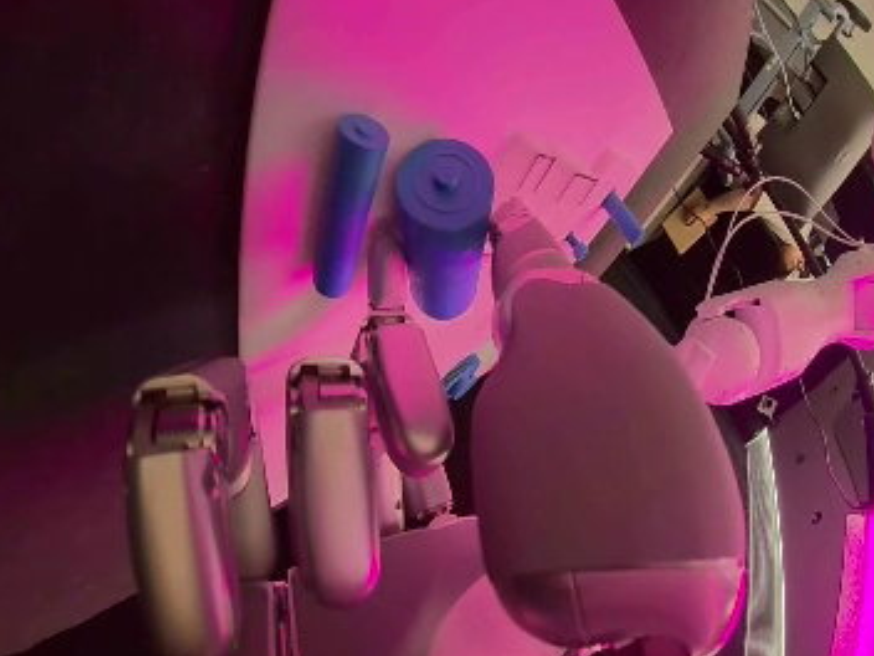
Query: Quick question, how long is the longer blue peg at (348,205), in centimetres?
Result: 5.0 centimetres.
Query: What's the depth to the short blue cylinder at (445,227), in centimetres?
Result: 11.1 centimetres.
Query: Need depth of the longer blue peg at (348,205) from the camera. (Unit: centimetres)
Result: 8.8 centimetres.
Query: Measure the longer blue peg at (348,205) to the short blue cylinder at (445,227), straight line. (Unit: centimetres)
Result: 3.5 centimetres.
